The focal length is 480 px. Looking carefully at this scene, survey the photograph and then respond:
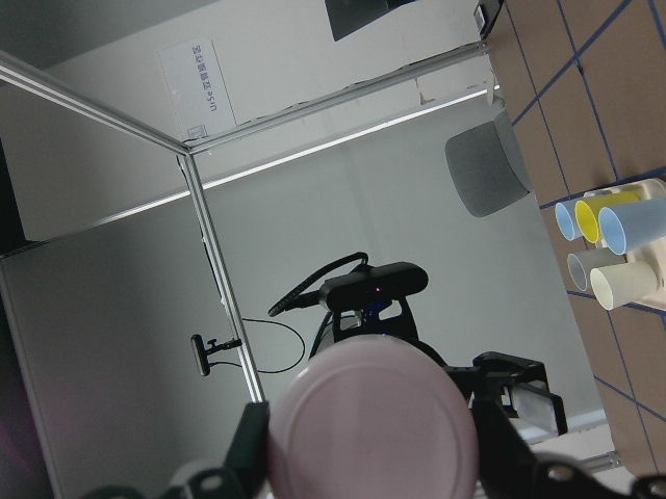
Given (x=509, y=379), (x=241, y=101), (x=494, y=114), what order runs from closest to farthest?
(x=509, y=379), (x=494, y=114), (x=241, y=101)

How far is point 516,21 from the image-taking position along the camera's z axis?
1.088 meters

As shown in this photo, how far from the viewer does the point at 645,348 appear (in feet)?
3.133

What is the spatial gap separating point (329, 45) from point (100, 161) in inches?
52.44

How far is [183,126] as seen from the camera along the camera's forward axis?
99.32 inches

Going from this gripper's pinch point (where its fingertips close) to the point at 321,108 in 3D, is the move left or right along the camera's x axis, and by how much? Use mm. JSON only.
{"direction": "left", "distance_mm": 63}

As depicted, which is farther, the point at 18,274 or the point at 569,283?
the point at 18,274

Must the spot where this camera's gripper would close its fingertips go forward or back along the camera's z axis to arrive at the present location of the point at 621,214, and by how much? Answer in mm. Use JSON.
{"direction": "forward", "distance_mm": 561}

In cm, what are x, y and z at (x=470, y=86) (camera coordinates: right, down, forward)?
(61.7, -74.9, 225.3)

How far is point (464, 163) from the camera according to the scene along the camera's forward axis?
2094 millimetres

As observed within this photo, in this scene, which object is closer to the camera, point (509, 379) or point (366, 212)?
point (509, 379)

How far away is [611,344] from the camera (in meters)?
1.136

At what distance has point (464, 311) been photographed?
7.389 ft

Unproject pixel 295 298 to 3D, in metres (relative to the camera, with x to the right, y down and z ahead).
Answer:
(-0.039, 0.047, 0.429)

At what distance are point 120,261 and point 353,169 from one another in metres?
1.302

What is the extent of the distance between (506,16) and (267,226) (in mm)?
1524

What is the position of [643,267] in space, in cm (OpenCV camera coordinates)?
(52.2, 3.7, 82.2)

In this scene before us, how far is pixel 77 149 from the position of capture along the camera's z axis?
2.533 m

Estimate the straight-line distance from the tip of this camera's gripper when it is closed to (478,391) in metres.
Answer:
0.163

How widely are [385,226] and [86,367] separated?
1740mm

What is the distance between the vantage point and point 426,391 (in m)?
0.131

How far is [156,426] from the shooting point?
249.3cm

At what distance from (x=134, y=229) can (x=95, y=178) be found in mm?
350

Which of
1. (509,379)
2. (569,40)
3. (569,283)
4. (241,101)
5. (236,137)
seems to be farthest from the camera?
(241,101)

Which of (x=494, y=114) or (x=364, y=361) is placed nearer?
(x=364, y=361)

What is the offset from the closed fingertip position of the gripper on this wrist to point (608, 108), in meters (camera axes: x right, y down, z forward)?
(0.446, -0.294, 0.655)

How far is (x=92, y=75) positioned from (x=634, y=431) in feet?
9.343
